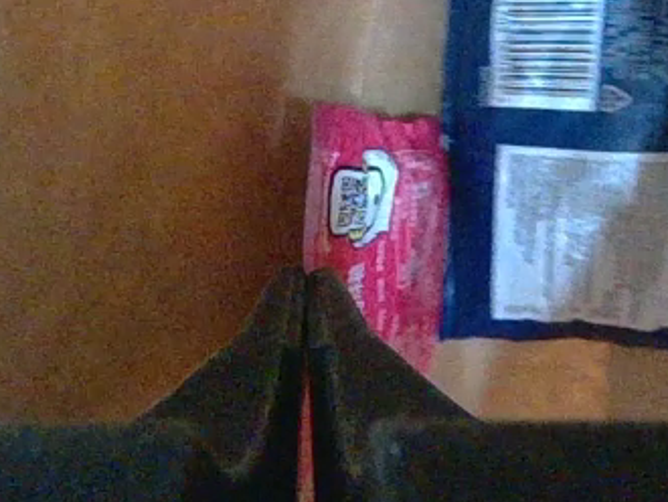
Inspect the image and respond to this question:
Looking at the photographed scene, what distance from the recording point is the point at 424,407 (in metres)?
0.08

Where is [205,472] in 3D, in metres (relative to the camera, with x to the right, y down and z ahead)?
(-0.007, 0.011, 0.041)

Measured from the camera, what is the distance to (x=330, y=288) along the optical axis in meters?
0.13

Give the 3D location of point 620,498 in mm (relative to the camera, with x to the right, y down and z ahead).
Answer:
(12, 10, 34)

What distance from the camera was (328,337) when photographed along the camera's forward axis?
0.348ft

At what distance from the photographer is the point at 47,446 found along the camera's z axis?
3.5cm

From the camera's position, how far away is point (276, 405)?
0.280 ft

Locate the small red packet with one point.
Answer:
(371, 217)

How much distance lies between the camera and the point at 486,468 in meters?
0.03

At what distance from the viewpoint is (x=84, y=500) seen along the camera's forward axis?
0.03 metres

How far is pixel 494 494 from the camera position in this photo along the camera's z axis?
3.3 cm
